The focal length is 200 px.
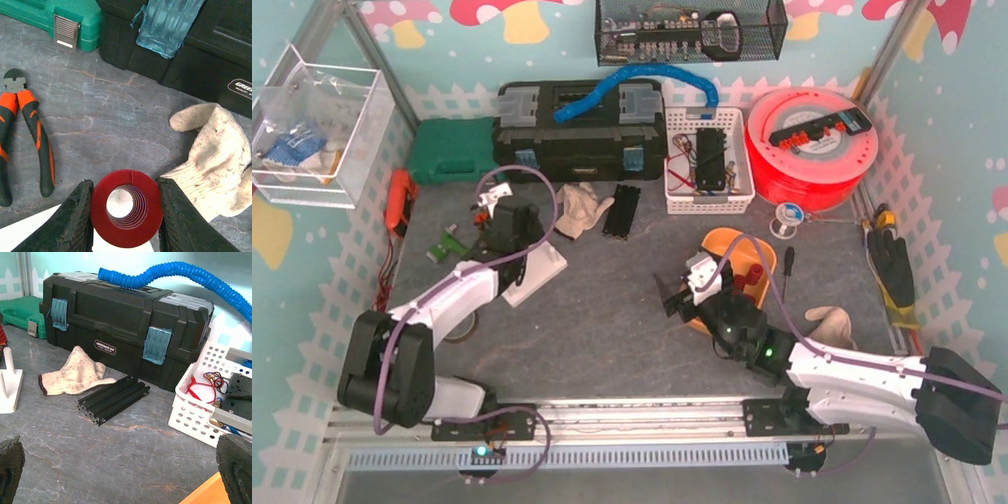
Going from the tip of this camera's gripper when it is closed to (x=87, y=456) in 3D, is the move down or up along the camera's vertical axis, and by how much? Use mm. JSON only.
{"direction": "down", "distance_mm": 82}

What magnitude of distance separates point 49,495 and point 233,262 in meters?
0.577

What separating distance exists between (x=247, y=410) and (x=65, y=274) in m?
0.513

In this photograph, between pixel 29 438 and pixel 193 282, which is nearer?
pixel 29 438

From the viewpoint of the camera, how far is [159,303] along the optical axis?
0.400 metres

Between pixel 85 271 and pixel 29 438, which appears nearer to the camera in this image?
pixel 29 438

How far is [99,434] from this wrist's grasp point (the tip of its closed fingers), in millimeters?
247

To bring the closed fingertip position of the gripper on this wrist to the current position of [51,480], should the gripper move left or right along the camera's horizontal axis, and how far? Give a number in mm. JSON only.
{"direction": "left", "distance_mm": 91}

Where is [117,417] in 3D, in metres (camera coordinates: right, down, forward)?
(-0.017, 0.071, 0.371)

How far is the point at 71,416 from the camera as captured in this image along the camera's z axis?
0.352 m

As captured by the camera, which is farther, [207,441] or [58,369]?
[58,369]

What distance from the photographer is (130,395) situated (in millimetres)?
402

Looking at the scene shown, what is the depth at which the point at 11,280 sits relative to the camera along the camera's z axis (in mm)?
690

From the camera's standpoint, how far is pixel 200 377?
20.90 inches

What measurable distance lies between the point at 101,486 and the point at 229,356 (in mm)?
443

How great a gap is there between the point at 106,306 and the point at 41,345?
0.766 ft

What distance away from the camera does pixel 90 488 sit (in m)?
0.258

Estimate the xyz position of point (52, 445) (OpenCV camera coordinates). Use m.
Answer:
(-0.110, 0.101, 0.299)

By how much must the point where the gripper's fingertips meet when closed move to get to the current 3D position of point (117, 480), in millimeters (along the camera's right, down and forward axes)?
(-7, 105, 178)

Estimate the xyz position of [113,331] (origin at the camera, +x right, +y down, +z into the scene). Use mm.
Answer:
(-28, -101, 437)

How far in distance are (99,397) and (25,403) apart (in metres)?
0.134

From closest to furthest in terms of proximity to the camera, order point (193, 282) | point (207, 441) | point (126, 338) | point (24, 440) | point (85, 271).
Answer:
point (24, 440) → point (207, 441) → point (126, 338) → point (193, 282) → point (85, 271)

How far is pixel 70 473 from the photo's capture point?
0.881ft

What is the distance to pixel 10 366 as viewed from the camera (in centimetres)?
38.3

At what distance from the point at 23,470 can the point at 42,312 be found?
0.386m

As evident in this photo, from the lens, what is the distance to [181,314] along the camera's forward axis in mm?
379

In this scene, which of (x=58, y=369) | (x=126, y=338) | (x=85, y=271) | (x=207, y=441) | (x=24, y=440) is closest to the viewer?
(x=24, y=440)
